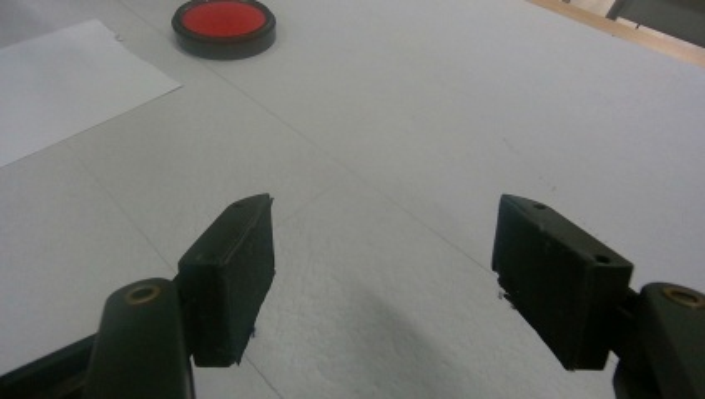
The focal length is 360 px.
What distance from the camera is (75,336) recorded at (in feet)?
0.406

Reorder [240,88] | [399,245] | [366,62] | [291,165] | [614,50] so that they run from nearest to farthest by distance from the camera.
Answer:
[399,245] < [291,165] < [240,88] < [366,62] < [614,50]

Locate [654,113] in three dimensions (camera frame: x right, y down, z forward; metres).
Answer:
(0.206, -0.058, 0.244)

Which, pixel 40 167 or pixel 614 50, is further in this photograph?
pixel 614 50

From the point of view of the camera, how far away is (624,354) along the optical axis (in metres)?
0.066

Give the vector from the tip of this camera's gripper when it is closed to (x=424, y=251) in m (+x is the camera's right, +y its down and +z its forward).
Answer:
(0.023, 0.017, 0.046)

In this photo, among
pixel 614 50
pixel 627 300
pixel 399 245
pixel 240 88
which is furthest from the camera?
pixel 614 50

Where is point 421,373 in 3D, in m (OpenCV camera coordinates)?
(0.024, 0.061, 0.127)

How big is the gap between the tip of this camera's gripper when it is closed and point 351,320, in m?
0.047

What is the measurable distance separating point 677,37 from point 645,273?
148.4 centimetres

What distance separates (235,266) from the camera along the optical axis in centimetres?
6.9

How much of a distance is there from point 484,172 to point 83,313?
0.617ft

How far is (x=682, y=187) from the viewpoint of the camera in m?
0.201

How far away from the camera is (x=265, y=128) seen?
199 millimetres

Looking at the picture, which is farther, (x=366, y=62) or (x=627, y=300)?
(x=366, y=62)

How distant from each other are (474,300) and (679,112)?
0.228 m

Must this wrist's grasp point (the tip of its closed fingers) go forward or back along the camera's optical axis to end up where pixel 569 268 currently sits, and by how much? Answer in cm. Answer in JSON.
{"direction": "back", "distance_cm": 4.2}

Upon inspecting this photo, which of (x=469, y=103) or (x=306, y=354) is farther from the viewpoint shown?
(x=469, y=103)

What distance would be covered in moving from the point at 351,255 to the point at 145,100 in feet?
0.497

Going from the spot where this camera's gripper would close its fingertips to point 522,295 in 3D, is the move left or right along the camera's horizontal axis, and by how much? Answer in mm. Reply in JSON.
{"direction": "right", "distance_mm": 33}

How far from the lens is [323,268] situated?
0.149 meters

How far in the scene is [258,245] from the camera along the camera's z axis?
8.2 cm

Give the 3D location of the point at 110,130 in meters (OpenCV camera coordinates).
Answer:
(-0.126, -0.036, 0.188)

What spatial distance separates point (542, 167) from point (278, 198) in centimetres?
14.5

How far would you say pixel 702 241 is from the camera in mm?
177

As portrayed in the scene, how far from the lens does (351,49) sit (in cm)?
26.1

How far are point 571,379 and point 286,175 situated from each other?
14.4cm
